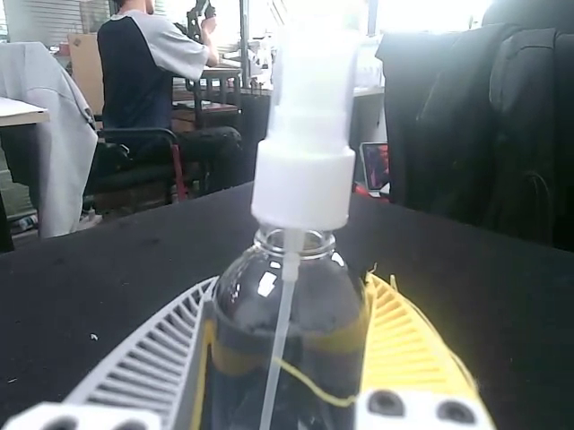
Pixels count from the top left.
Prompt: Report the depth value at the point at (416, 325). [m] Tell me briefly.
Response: In camera coordinates, the point at (416, 325) has a depth of 0.10 m.

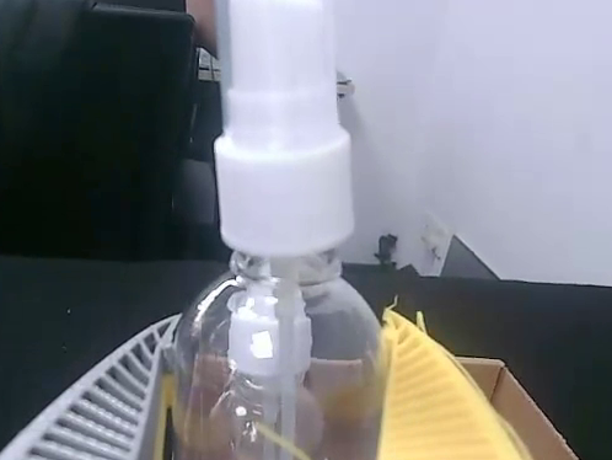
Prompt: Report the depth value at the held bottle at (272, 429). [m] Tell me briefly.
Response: In camera coordinates, the held bottle at (272, 429) has a depth of 0.10 m.

